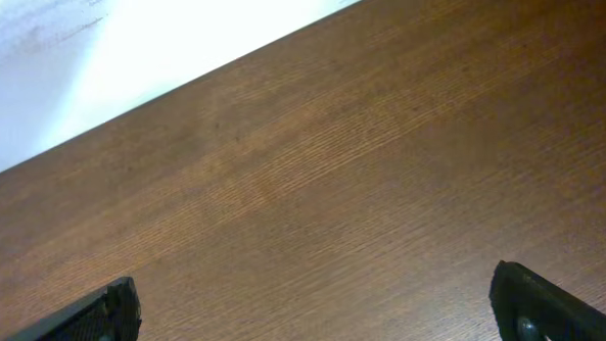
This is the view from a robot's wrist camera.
The actual distance between point (374,83) and point (579,275) is close to 24.8 centimetres.
In this image, the depth of point (501,192) is roughly 30.3 centimetres.
The range from the camera to point (133,100) is 32.6 centimetres.
Relative to the camera, point (253,218) sits at a depth of 30.9 centimetres.
Point (579,275) appears at a camera distance of 28.6 centimetres.
The camera sees point (325,265) at a depth of 29.7 centimetres.
The distance from the camera to point (175,289) is 29.9 centimetres.
